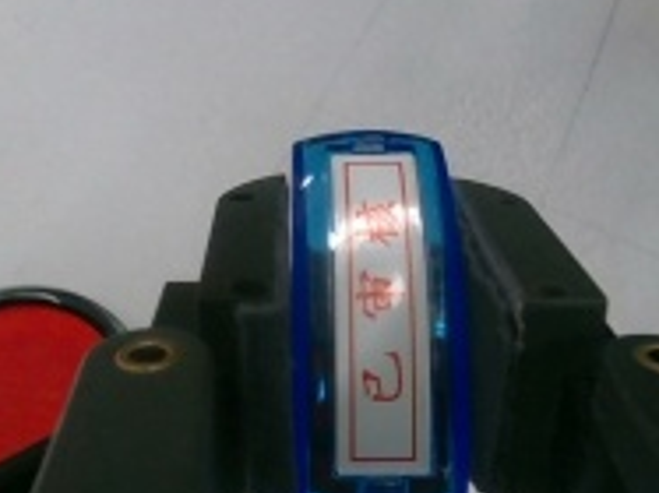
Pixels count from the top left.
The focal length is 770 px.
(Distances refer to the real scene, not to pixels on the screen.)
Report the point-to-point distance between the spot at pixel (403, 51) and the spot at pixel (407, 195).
about 0.243 m

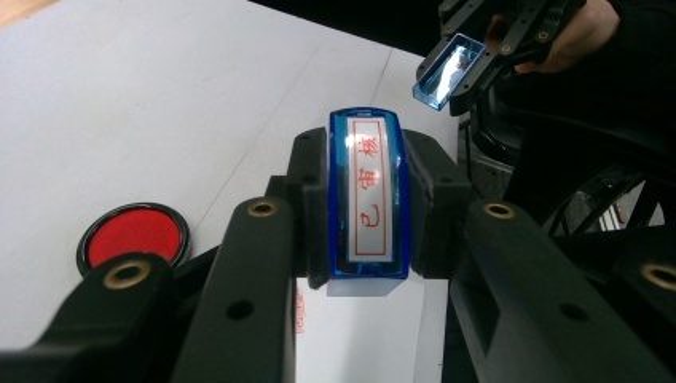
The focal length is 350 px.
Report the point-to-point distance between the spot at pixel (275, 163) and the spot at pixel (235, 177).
about 0.039 m

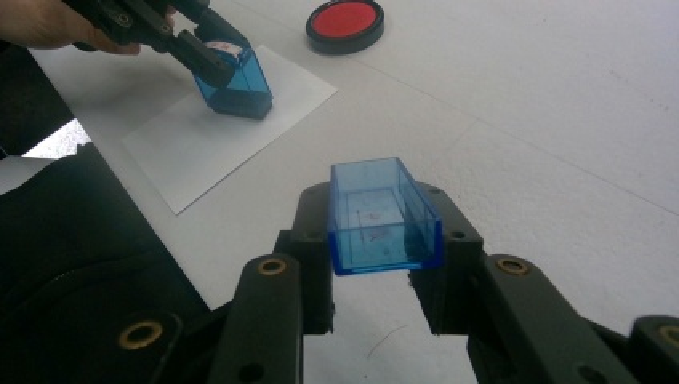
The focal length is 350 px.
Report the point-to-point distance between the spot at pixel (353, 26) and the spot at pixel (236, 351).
about 0.293 m

